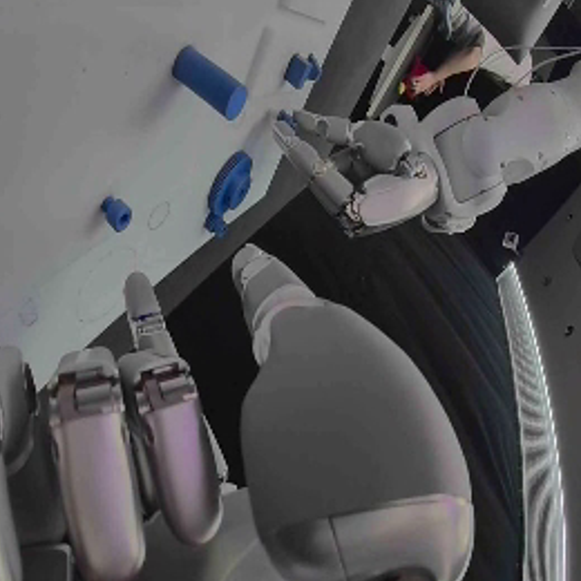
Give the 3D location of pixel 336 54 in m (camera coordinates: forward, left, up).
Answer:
(0.384, -0.073, 0.266)

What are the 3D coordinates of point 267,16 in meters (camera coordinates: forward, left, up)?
(0.185, 0.010, 0.158)

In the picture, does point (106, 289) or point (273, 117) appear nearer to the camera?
point (106, 289)

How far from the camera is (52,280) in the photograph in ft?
0.45

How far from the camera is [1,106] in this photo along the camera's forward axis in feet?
0.20

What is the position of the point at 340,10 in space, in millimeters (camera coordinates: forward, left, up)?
(284, -65, 247)

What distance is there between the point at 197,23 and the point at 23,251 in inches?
4.83

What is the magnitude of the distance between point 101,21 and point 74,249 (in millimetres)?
91

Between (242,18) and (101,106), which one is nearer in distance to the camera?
(101,106)

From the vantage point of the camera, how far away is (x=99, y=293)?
19.1 centimetres

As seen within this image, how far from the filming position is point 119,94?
10.7cm

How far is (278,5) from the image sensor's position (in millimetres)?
188

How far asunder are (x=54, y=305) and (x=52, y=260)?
48 millimetres

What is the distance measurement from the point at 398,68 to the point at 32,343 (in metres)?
1.87

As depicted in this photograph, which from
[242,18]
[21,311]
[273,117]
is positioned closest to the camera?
[21,311]

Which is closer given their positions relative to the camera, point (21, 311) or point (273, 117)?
point (21, 311)

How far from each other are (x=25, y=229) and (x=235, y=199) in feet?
0.72

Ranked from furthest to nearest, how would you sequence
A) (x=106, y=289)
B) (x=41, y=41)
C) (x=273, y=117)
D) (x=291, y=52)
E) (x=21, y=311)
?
(x=273, y=117) > (x=291, y=52) > (x=106, y=289) > (x=21, y=311) > (x=41, y=41)

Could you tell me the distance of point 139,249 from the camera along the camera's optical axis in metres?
0.21

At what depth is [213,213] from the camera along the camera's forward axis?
0.30 meters

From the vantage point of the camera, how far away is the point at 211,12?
133 mm

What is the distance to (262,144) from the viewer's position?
1.046 feet
